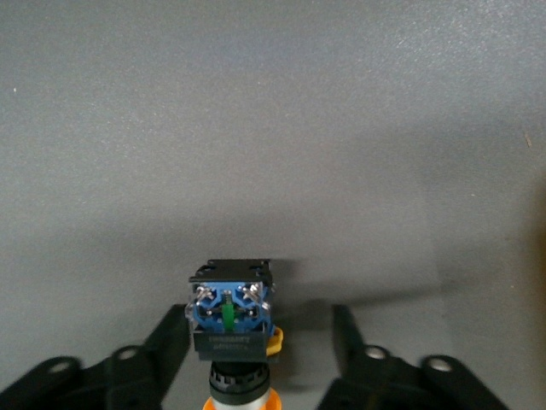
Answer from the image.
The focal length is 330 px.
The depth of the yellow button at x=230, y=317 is 14 cm.
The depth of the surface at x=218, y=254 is 17 cm.
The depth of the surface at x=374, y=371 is 10 cm.
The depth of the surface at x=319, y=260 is 17 cm.
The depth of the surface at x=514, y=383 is 17 cm.
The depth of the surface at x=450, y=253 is 16 cm.
